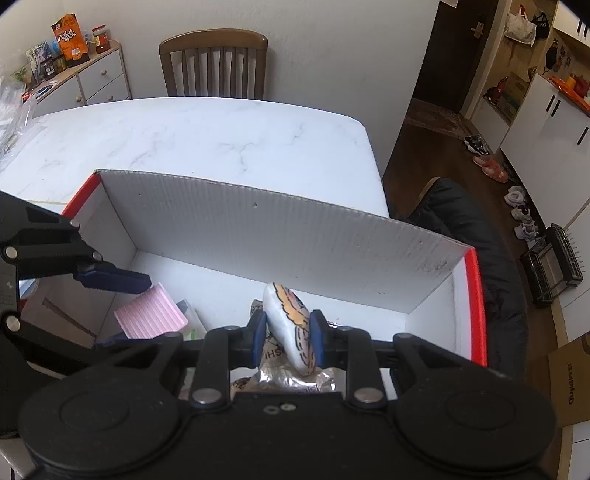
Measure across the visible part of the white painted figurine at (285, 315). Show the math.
True span ≈ 5.0 cm
Edge pixels: (266, 285), (316, 364)
Apparent span = √((316 − 266)² + (364 − 285)²) = 93 px
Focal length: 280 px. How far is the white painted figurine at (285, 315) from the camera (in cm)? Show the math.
Depth = focal length × true span ÷ apparent span = 280 × 5.0 ÷ 93 = 15.1 cm
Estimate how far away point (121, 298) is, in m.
0.221
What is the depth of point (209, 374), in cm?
6.5
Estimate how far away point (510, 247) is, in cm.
129.9
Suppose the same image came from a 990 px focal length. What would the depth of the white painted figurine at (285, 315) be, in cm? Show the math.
Depth = focal length × true span ÷ apparent span = 990 × 5.0 ÷ 93 = 53.2 cm
